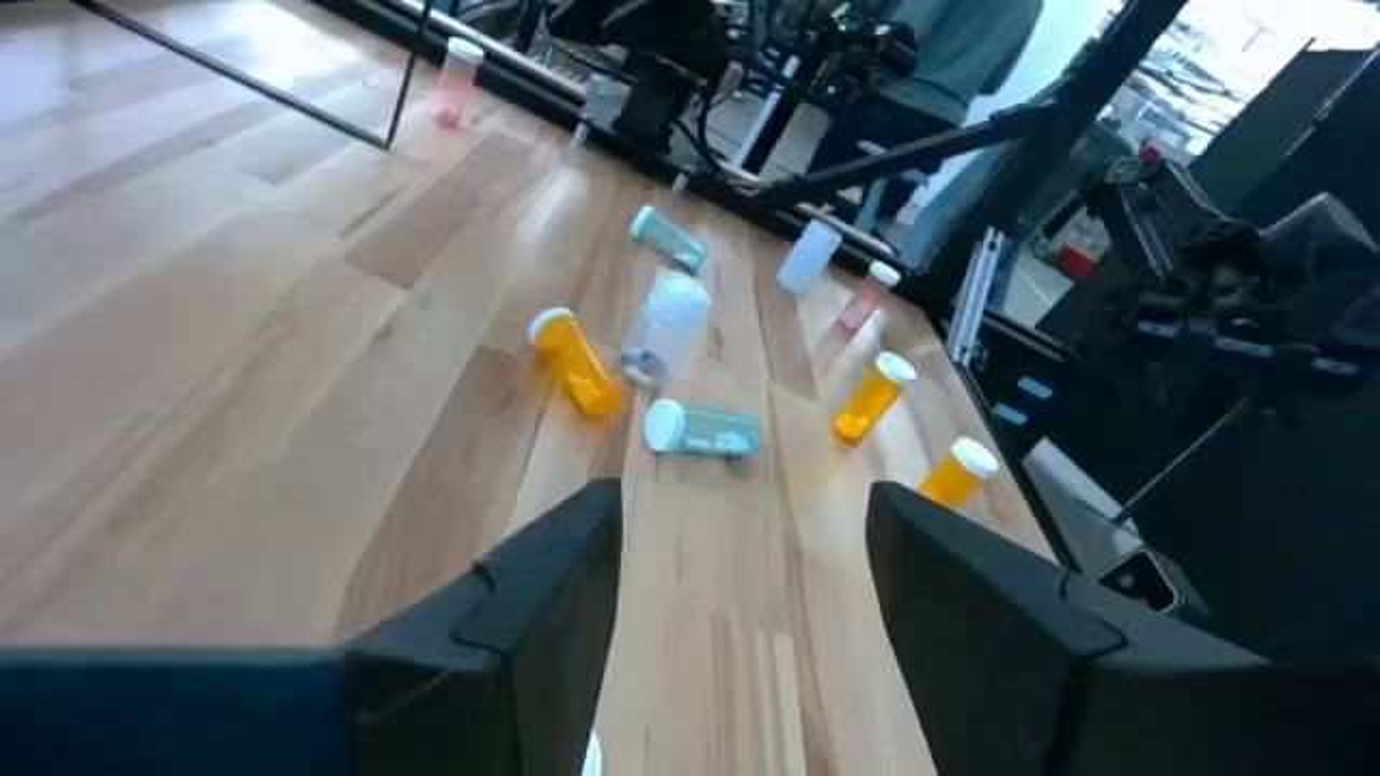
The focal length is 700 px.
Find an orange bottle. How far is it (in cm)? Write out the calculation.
Position in the image: (557, 341)
Edges: (543, 314), (608, 415)
Size in pixels = sqrt((608 - 543)^2 + (415 - 314)^2) = 120 px
True size: about 6.6 cm
Distance from the camera = focal length * true size / size in pixels = 700 * 6.6 / 120 = 38.5 cm
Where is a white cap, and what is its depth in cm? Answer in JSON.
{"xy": [663, 427], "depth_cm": 36.0}
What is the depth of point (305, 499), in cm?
25.6
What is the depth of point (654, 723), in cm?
25.4
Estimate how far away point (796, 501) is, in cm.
39.4
